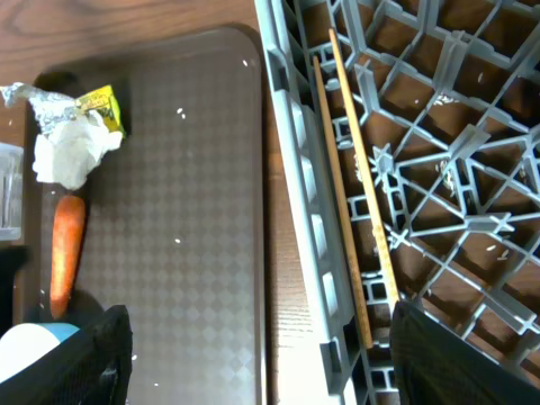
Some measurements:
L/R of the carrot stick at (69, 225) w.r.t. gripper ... Left
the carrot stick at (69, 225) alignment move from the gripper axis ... Left by 0.21 metres, down by 0.11 metres
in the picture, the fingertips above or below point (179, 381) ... Above
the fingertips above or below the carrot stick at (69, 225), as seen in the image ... Below
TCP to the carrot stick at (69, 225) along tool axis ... 0.27 metres
